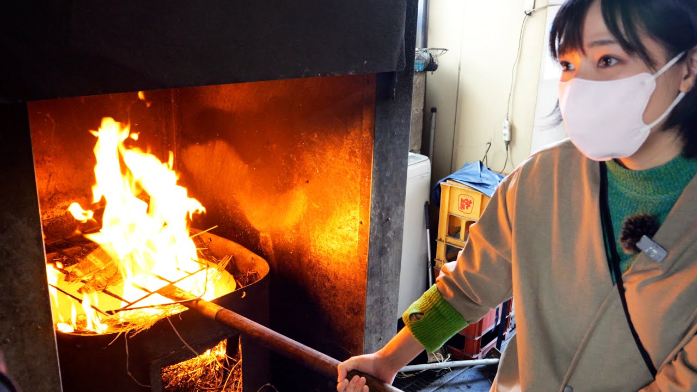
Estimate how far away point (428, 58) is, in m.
4.55
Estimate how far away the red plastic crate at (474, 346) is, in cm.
407.8
